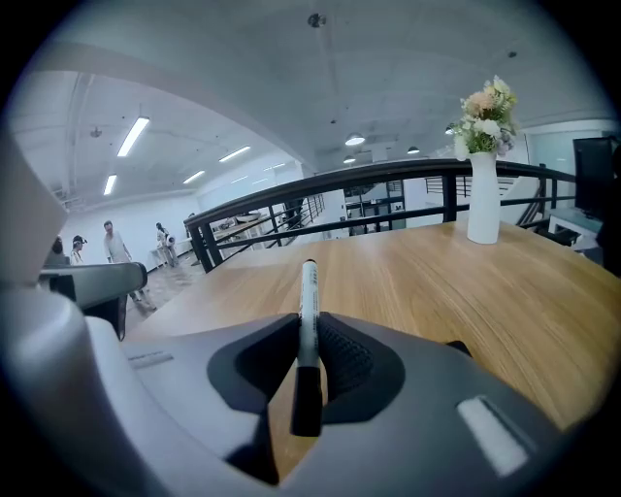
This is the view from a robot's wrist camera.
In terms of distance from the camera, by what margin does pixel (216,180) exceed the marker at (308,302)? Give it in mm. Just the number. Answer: 4746
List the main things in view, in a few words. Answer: Gripper, marker, wooden table, vase of flowers, railing, people, ceiling lights
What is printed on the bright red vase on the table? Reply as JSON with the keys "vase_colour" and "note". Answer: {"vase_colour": "white", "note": "The vase is white, not bright red, and no print is visible on it."}
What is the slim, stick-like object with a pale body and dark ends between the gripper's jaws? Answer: It is a marker pen.
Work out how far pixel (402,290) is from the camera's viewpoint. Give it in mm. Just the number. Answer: 226
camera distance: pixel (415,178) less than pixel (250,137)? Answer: Yes.
